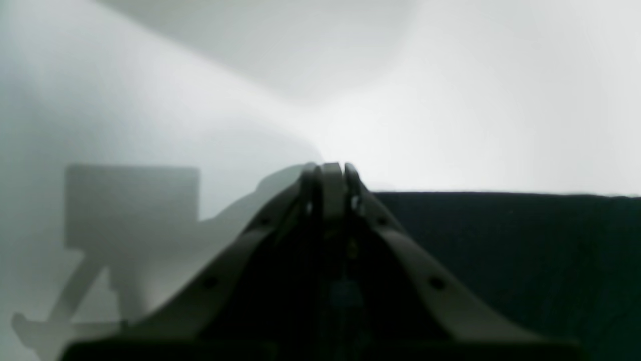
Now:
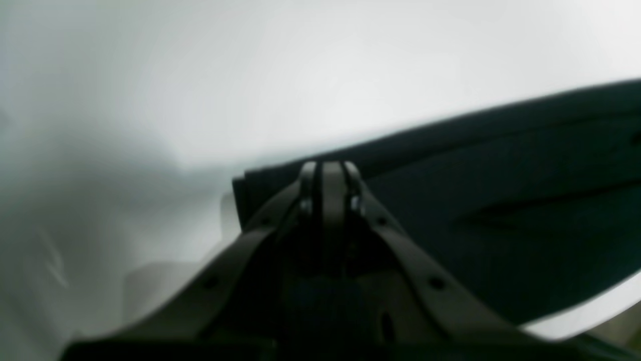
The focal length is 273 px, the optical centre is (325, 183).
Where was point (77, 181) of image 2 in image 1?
out of view
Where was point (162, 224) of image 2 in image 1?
out of view
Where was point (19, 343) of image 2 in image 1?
out of view
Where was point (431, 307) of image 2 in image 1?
on the gripper
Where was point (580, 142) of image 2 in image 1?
out of view
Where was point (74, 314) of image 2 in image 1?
out of view
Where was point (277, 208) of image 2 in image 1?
on the gripper
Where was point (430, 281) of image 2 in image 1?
on the gripper
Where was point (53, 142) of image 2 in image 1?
out of view
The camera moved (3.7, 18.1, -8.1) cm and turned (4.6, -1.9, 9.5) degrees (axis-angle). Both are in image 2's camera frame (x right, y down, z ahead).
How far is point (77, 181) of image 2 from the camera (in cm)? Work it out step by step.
Same point in image 1: out of view, so can't triangulate
Estimated depth ≈ 17.9 cm
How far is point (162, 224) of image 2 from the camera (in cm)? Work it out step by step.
Same point in image 1: out of view, so can't triangulate
Estimated depth ≈ 19.0 cm
